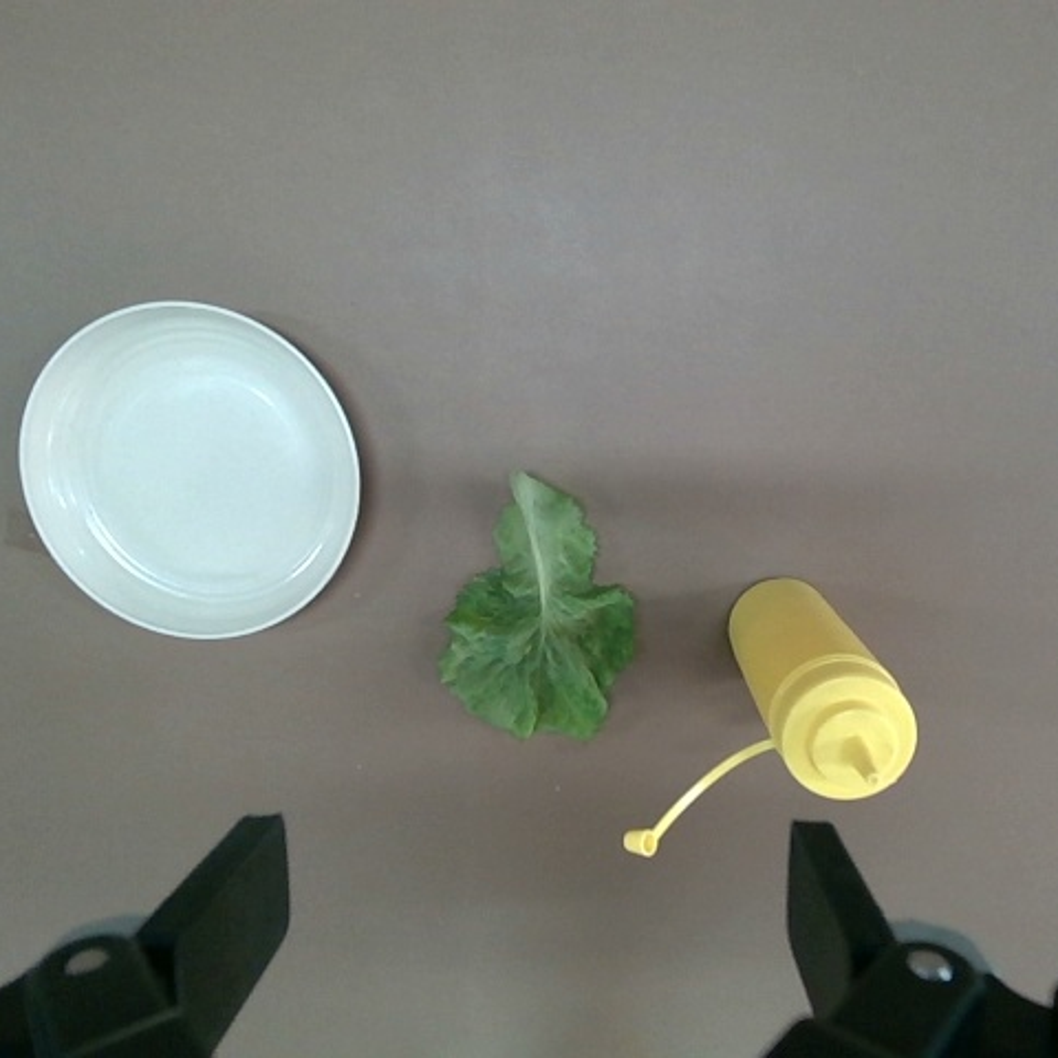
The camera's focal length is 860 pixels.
- If the wrist camera were aimed at the yellow cylinder @ x=840, y=717, which way should it pan to aim at the leaf, left or right?
- Left.
- In a 1x2 grid whose cells are indexed by increasing x, which cell contains the yellow cylinder @ x=840, y=717, column 0 or column 1?
- Column 1.
- To look directly at the cream plate @ x=188, y=452, should a person facing the camera head-on turn right or left?
- Right.
- Does the right half of the photo contain less or more of the cream plate @ x=188, y=452 than the left half?
- Less.
